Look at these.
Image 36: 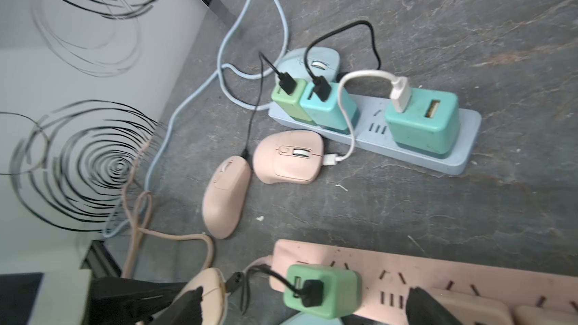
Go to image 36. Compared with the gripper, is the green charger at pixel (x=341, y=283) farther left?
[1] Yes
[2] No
2
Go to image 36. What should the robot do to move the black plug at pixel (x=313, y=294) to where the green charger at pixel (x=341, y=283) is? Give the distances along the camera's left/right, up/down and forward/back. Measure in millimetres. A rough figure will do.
18 mm right / 2 mm up / 9 mm forward
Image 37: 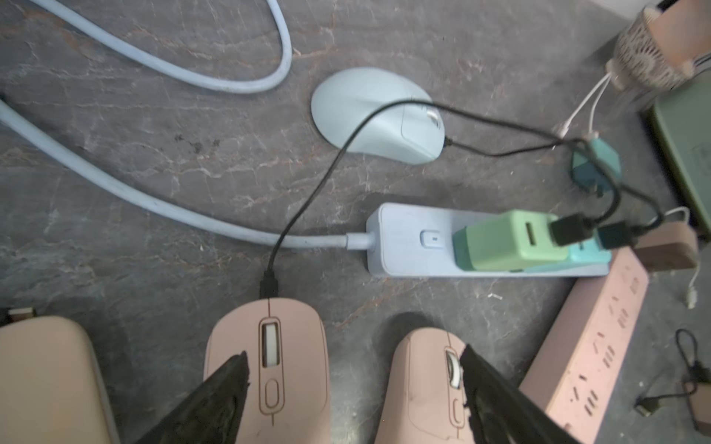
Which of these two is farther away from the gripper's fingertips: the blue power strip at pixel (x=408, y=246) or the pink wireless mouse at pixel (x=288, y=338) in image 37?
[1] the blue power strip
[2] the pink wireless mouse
1
